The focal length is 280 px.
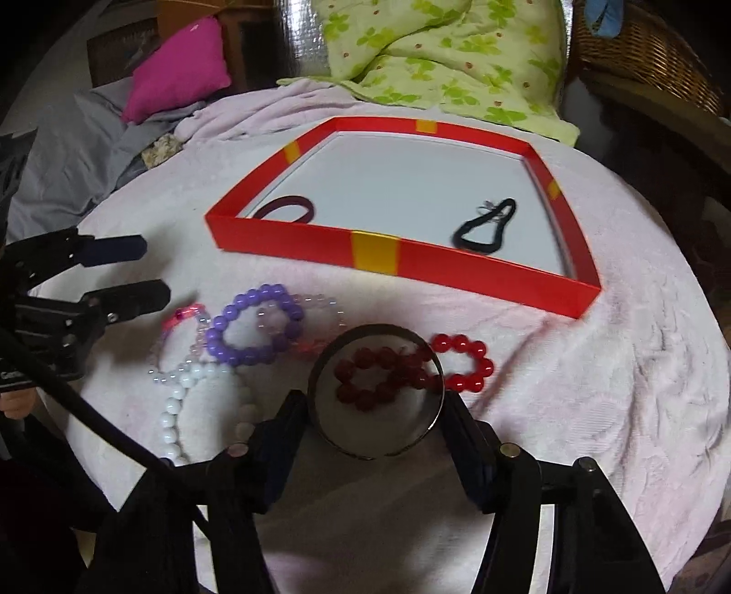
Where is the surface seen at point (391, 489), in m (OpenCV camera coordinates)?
(0.009, 0.069, 0.102)

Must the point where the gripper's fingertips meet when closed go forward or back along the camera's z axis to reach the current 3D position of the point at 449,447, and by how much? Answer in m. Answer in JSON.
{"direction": "back", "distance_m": 0.031}

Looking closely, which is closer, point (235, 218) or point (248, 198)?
point (235, 218)

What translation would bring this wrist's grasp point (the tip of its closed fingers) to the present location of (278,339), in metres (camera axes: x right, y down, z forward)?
(-0.050, -0.027, 0.013)

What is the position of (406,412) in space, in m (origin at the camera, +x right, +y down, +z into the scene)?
(0.016, 0.040, 0.120)

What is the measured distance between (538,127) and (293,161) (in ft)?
1.782

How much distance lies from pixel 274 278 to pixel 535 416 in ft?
0.550

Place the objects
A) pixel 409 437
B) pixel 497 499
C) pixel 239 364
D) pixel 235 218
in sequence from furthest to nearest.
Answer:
pixel 235 218 → pixel 239 364 → pixel 409 437 → pixel 497 499

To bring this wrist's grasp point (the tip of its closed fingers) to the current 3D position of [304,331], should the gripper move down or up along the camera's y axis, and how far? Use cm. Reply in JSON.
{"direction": "up", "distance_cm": 3.1}

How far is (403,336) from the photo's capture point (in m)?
0.136

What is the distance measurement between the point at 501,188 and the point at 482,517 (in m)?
0.263

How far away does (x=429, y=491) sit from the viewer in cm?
10.0

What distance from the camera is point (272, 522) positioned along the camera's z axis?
0.094 metres

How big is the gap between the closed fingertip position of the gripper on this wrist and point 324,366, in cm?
2.8

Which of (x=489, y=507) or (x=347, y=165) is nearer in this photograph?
(x=489, y=507)

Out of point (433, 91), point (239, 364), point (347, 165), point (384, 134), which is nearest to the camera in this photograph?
point (239, 364)

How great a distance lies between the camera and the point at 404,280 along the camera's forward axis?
16.2cm

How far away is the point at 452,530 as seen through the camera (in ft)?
0.296

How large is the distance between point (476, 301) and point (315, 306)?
92 mm

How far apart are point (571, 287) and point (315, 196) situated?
0.200 metres

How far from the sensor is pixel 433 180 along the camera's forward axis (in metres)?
0.227

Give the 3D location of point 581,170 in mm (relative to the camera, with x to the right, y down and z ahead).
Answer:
(352, -253, 317)

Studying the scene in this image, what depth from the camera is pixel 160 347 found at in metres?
0.146

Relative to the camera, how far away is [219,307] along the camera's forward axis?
0.524 ft

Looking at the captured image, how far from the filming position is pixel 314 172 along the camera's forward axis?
0.245m

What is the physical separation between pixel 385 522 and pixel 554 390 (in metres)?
0.103

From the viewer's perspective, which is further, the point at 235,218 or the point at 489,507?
the point at 235,218
